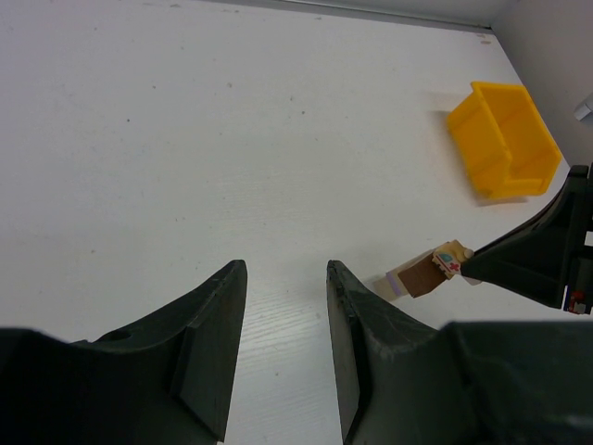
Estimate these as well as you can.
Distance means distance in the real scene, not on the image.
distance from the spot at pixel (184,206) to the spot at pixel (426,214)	31.6 cm
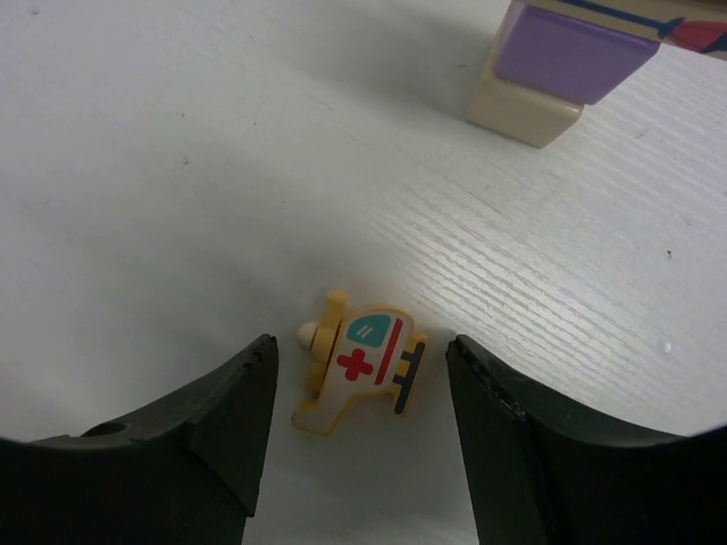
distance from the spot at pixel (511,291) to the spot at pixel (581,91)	6.5 cm
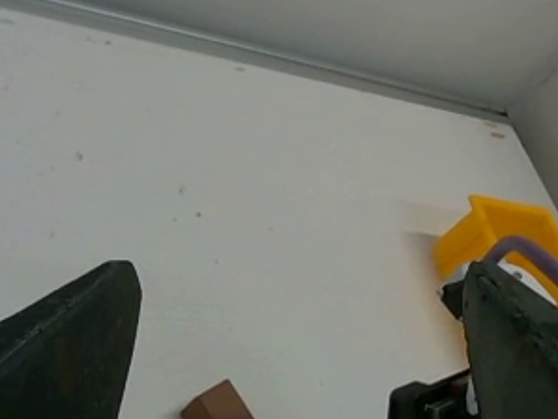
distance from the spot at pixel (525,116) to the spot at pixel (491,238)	39.4 cm
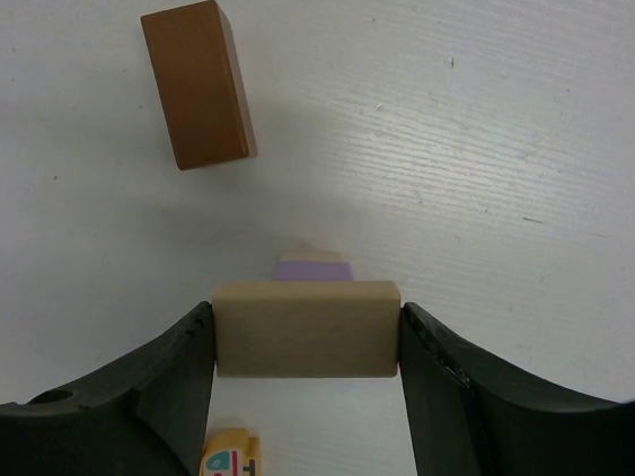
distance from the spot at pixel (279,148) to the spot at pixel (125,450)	15.2 cm
